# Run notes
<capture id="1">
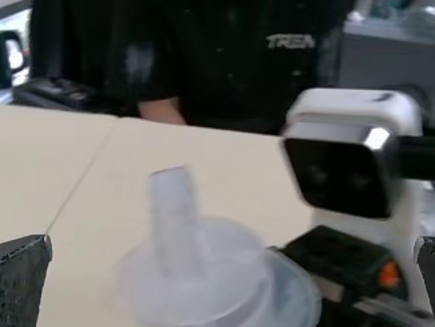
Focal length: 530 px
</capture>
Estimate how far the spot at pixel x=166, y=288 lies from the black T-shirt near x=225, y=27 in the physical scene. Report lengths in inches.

33.3 in

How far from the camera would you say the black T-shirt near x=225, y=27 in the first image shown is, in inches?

37.0 in

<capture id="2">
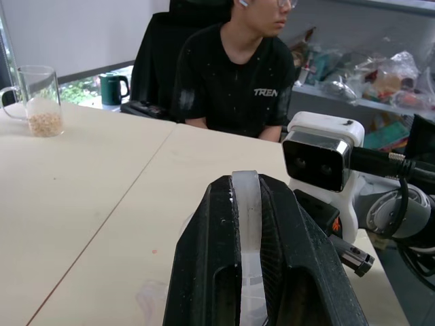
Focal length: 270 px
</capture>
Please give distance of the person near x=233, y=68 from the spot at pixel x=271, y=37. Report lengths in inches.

6.5 in

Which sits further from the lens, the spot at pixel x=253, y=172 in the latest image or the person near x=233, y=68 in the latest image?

the person near x=233, y=68 in the latest image

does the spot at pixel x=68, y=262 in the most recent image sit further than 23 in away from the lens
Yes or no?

no

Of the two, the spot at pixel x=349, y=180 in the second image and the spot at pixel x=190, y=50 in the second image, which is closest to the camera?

the spot at pixel x=349, y=180 in the second image

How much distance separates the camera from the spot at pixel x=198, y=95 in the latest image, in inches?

36.1 in

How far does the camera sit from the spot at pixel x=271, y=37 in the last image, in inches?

35.1 in

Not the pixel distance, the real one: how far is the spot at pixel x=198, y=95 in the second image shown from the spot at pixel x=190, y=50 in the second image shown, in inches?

5.9 in

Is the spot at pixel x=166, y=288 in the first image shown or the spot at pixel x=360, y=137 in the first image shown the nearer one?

the spot at pixel x=166, y=288 in the first image shown

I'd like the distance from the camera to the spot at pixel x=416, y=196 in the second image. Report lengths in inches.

9.8 in

